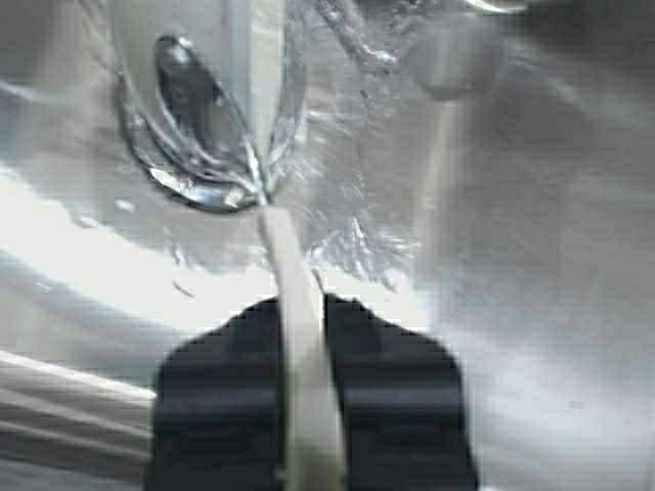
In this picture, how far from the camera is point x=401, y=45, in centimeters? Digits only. 43.1
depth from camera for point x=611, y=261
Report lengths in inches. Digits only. 15.4
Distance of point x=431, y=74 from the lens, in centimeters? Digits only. 42.8
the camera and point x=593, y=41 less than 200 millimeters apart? no
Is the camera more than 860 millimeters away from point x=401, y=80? no
